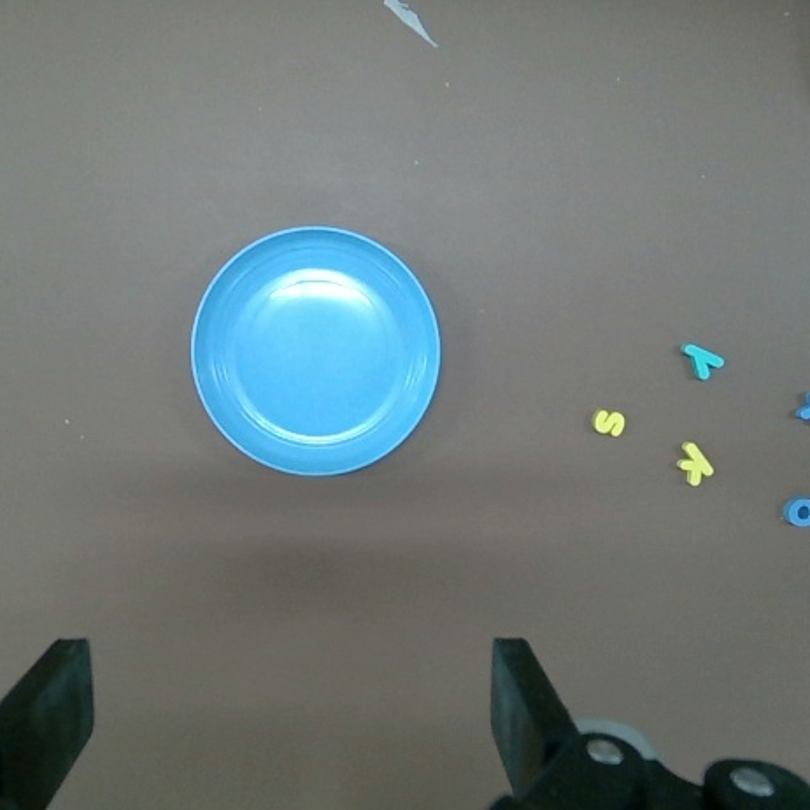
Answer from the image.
Width-wise, the blue plate at x=314, y=337 comes in at 20 centimetres.
